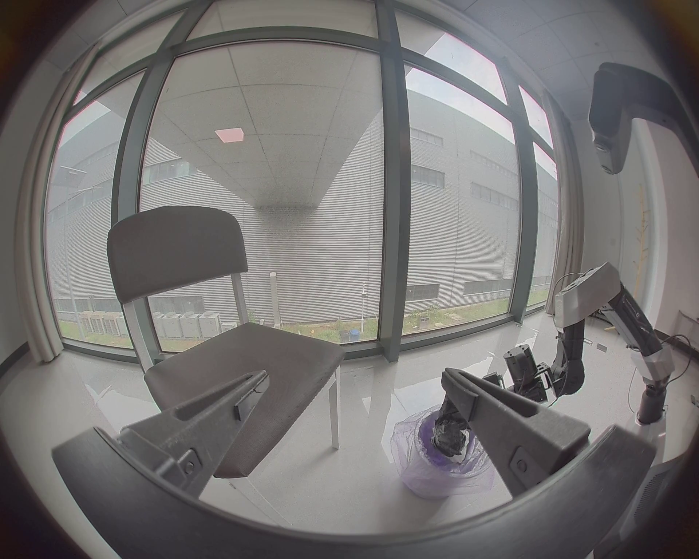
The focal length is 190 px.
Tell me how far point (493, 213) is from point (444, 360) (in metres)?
1.126

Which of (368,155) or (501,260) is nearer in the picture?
(368,155)

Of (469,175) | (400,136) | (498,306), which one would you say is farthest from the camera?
(498,306)

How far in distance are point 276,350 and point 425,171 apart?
45.75 inches

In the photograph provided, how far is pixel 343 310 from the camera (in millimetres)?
1052

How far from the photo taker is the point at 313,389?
0.314 m

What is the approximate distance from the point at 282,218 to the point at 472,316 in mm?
1522

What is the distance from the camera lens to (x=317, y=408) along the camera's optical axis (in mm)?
706

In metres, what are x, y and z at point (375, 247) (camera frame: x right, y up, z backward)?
(0.135, 0.176, -1.006)

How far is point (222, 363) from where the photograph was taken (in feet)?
1.136

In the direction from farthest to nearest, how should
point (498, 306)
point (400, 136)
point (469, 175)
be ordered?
point (498, 306) → point (469, 175) → point (400, 136)

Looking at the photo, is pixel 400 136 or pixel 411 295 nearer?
pixel 400 136

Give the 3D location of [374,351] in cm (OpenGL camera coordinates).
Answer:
(14.5, -43.2, -109.0)

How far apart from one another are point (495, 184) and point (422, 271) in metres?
0.944

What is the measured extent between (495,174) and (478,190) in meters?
0.274

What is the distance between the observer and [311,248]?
92.9 centimetres

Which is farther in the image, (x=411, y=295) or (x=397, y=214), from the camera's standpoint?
(x=411, y=295)

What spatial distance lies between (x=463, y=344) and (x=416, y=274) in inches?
24.78

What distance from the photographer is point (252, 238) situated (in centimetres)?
84.5

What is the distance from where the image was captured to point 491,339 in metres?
1.192

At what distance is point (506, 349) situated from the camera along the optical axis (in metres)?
1.045

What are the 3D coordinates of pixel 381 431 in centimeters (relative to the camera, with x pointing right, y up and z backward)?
(11.9, -58.8, -59.9)

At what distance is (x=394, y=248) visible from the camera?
90.9cm
